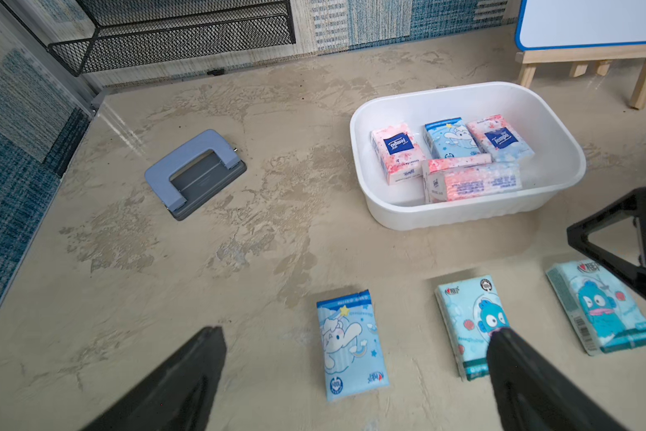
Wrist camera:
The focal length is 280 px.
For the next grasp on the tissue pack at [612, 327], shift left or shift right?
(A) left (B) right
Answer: B
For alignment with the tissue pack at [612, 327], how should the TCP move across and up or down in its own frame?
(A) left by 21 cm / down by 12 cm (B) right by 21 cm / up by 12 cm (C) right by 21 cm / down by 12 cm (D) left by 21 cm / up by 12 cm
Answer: C
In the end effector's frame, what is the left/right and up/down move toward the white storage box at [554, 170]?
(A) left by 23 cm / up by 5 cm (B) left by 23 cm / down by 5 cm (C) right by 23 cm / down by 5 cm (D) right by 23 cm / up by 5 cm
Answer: C
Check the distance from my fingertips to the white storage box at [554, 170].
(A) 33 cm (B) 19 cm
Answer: A
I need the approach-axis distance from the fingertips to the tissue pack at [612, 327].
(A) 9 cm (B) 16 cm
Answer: A
